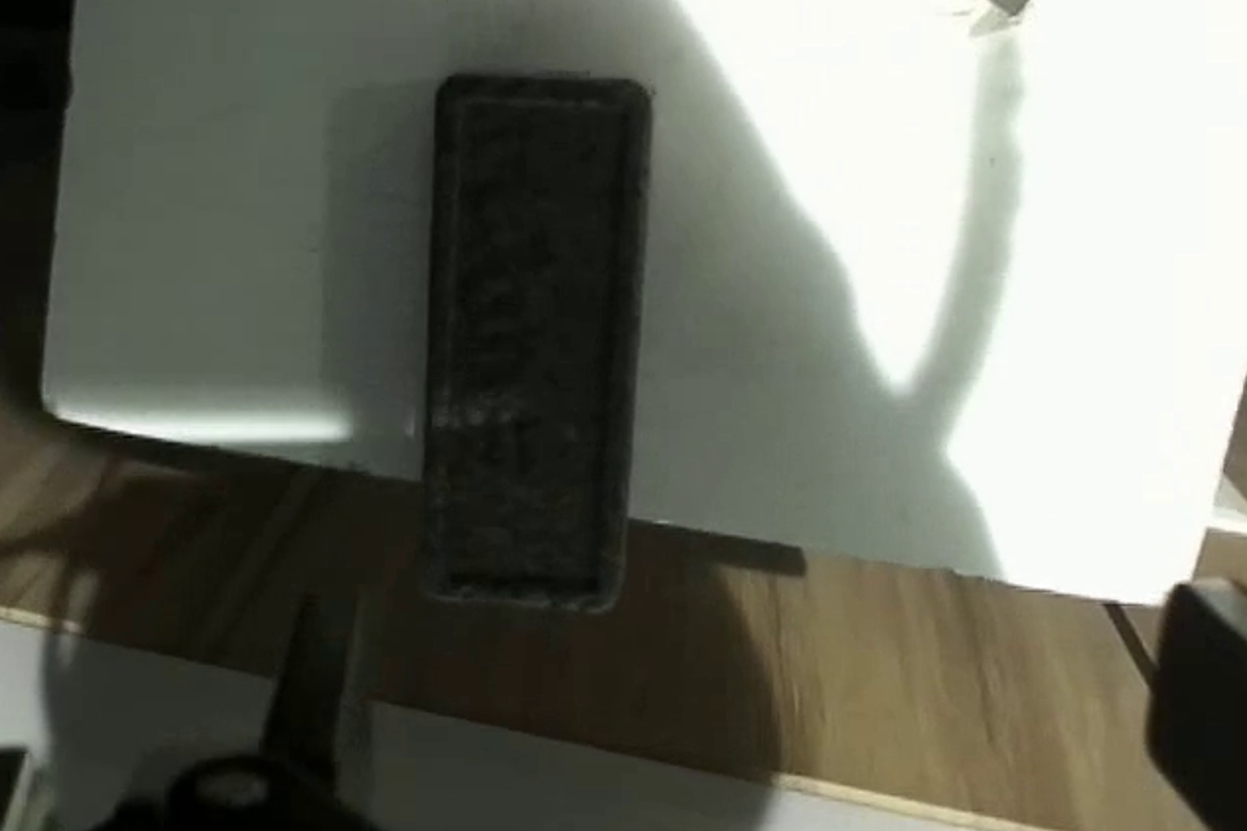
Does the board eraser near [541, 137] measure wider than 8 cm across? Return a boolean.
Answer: false
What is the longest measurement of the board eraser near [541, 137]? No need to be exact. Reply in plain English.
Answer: From one end to the other, the board eraser near [541, 137] is roughly 13 cm.
